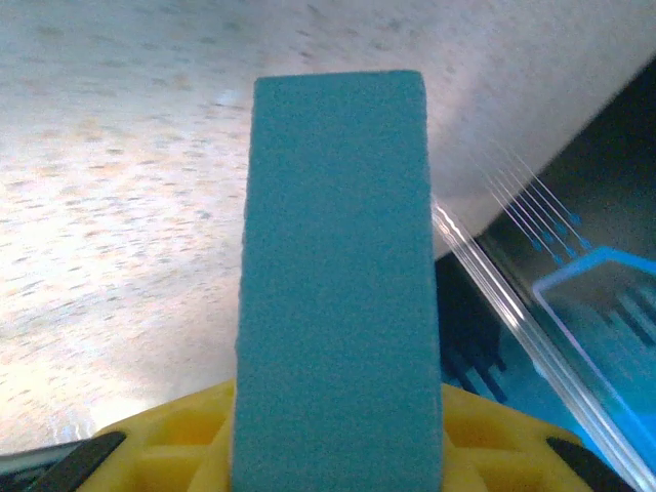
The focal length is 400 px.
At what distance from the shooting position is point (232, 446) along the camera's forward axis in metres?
0.055

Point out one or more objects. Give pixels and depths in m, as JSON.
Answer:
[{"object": "box", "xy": [333, 287], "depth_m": 0.059}]

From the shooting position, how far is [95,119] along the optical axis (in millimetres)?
117

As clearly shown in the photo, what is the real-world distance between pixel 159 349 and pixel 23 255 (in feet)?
0.657

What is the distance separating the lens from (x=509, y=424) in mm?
66

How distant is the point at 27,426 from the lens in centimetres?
31.6

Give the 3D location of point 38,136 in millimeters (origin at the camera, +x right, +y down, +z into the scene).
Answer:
(-82, -31, 112)

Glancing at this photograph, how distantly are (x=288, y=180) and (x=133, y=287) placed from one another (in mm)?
187

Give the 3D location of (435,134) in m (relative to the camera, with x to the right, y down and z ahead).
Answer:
(0.071, -0.073, 0.263)

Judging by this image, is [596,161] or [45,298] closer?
[45,298]

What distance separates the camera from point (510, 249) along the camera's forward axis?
0.760 metres

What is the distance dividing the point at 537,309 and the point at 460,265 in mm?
174

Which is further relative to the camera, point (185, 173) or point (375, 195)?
point (185, 173)

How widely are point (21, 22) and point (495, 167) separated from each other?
421 millimetres

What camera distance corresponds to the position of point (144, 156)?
0.459 ft

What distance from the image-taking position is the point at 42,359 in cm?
23.1

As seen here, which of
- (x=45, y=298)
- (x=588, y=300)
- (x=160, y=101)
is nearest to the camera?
(x=160, y=101)

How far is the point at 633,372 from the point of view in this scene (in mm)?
633
